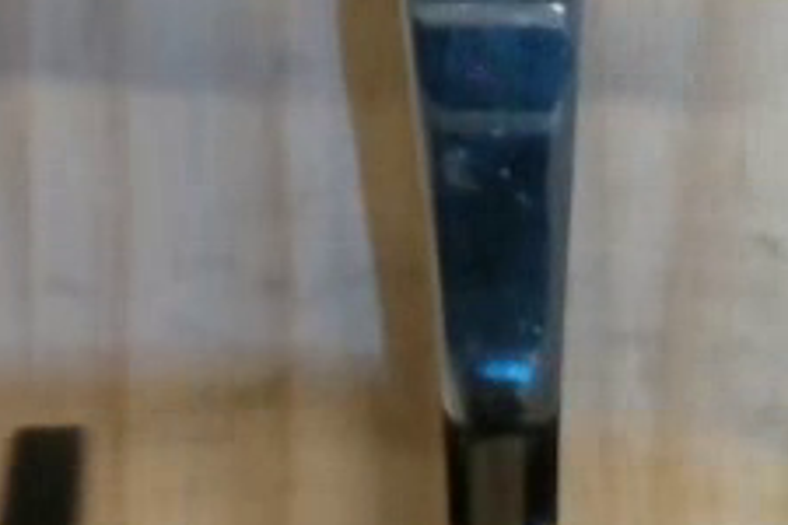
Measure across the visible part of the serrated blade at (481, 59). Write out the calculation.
Real size ≈ 1.5 cm
Edge pixels: (415, 59), (572, 59)
Size in pixels = 572 − 415 = 157 px
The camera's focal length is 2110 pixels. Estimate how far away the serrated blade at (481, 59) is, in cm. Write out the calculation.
Depth = focal length × real size ÷ size in pixels = 2110 × 1.5 ÷ 157 = 20.2 cm
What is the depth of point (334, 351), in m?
0.220
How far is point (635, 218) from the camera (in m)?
0.222
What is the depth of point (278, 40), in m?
0.223
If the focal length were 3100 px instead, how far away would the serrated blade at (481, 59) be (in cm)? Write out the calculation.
Depth = focal length × real size ÷ size in pixels = 3100 × 1.5 ÷ 157 = 29.6 cm
